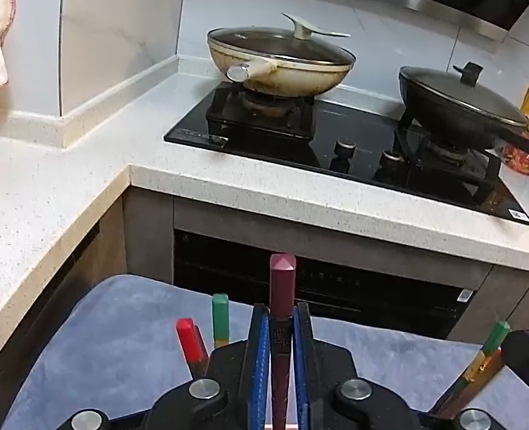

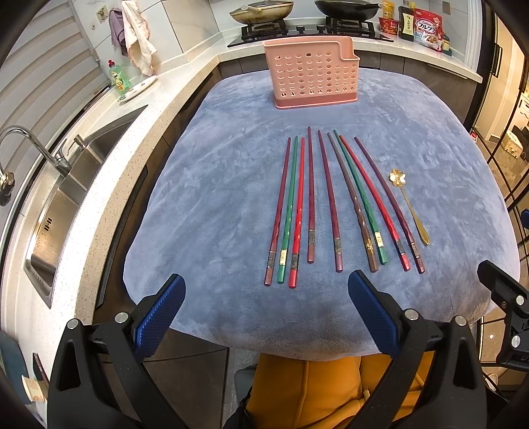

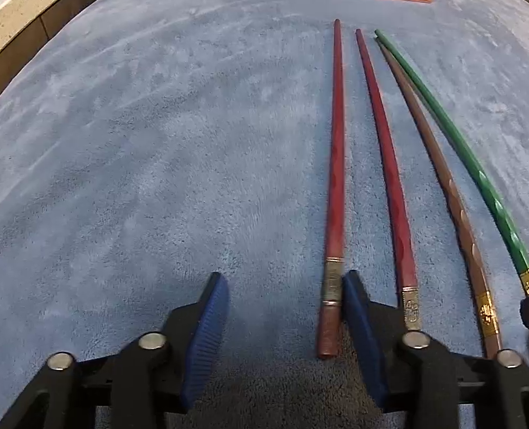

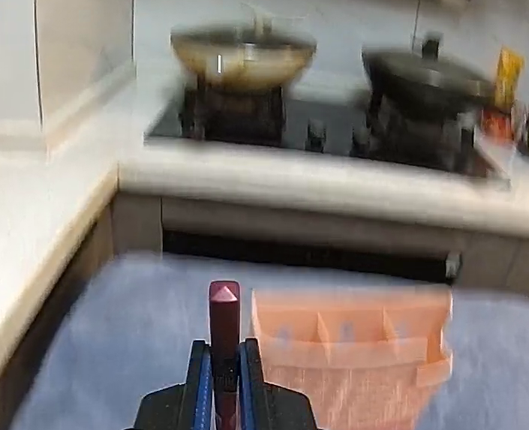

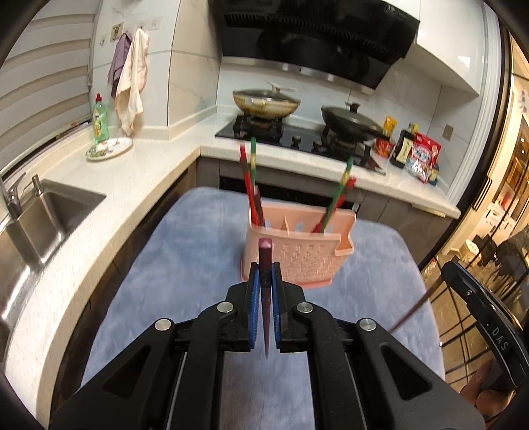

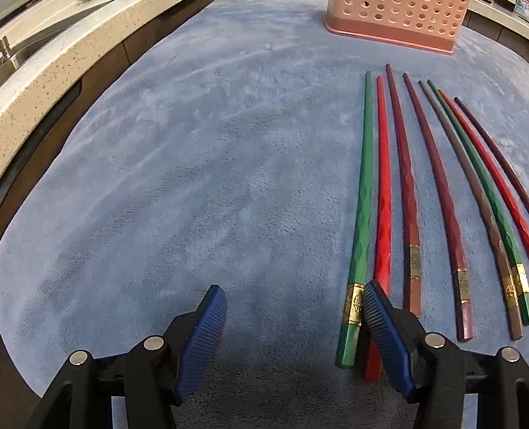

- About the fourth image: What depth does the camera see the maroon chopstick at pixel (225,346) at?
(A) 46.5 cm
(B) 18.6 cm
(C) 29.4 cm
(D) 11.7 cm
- D
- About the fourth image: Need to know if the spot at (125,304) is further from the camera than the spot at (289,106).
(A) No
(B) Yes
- A
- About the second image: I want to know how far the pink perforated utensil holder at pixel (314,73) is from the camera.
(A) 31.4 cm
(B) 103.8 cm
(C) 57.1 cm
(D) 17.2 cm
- A
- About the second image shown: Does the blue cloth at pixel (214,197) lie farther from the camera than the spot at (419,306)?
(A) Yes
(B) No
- A
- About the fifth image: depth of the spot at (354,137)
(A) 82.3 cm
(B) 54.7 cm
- A
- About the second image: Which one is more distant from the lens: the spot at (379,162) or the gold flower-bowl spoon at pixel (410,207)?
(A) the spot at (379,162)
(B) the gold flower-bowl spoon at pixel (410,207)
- A
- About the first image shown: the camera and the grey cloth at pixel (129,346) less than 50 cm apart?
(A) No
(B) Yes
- B
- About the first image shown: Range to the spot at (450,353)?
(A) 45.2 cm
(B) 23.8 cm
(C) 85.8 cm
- A
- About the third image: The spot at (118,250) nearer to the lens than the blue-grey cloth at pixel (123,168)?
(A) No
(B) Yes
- B
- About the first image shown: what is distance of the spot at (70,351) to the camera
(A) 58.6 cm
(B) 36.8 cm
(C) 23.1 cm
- B
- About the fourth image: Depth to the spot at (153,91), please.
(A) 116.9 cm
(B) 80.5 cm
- A
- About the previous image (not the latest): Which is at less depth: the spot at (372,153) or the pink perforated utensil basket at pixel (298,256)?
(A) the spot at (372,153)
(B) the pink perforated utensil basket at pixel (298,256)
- B
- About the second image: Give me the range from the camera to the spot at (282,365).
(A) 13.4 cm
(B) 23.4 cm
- B
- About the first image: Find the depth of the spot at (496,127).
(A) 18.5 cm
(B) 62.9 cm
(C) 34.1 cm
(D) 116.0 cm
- B
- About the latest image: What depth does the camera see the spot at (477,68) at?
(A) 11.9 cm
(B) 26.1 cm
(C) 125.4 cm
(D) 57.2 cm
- B
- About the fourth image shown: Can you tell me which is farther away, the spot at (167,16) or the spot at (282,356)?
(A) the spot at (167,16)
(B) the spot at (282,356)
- A
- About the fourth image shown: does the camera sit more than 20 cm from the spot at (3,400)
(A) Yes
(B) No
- A
